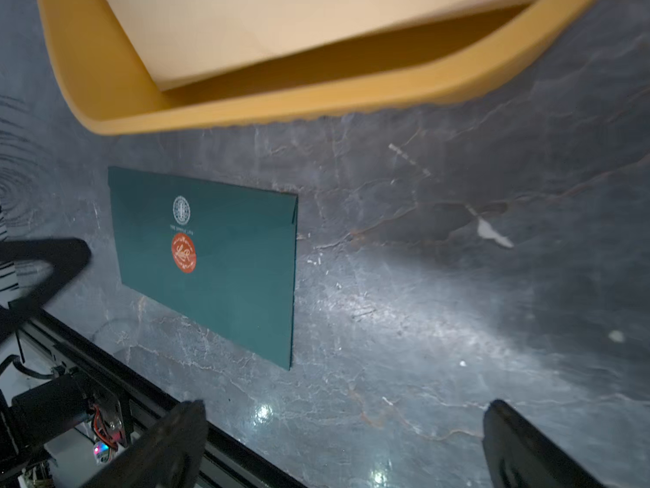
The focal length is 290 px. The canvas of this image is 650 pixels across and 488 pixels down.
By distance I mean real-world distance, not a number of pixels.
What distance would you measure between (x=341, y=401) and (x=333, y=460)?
4.5 cm

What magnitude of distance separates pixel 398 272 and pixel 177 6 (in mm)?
167

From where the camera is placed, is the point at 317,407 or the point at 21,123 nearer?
the point at 317,407

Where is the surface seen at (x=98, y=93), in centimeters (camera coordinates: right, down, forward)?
(-11.9, -7.4, 16.3)

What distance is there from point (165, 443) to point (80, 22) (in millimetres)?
202

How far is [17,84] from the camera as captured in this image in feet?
1.221

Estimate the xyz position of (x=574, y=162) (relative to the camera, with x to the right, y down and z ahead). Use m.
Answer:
(0.091, -0.027, 0.100)

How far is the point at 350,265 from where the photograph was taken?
159mm

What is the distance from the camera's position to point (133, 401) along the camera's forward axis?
346 millimetres

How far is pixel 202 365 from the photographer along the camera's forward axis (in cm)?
25.8

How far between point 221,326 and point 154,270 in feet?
0.301

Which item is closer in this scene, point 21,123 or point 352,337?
point 352,337

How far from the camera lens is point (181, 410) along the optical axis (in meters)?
0.088

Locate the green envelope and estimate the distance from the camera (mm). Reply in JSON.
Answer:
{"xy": [222, 278], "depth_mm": 223}

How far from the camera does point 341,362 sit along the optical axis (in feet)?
0.571

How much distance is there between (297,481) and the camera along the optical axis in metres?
0.218

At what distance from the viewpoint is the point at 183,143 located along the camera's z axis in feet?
0.726

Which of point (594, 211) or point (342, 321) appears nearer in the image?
point (594, 211)
